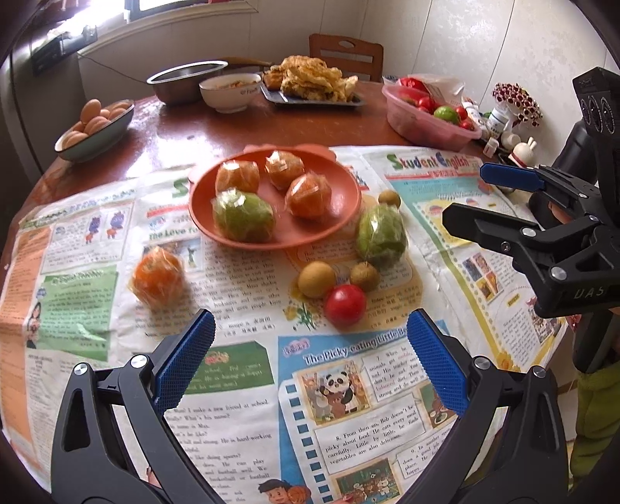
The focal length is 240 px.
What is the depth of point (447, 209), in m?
0.11
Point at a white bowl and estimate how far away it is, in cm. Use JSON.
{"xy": [227, 100], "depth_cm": 32.7}
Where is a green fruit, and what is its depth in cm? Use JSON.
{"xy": [444, 113], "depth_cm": 31.3}
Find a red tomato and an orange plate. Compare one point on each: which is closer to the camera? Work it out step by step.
Red tomato: pixel (345, 303), depth ≈ 15.4 cm
Orange plate: pixel (291, 232), depth ≈ 20.9 cm
Compare the depths: 15.4 < 20.9
Answer: red tomato
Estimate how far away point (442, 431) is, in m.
0.12
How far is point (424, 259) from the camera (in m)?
0.21
